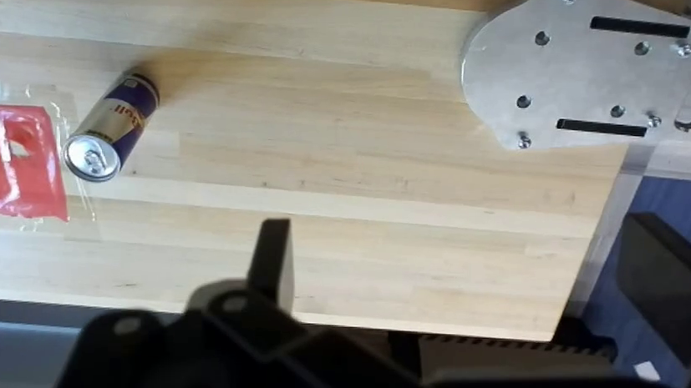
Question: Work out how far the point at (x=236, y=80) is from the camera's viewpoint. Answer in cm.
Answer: 63.8 cm

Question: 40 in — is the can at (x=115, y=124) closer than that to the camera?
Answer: yes

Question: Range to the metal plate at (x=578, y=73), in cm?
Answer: 61.7 cm

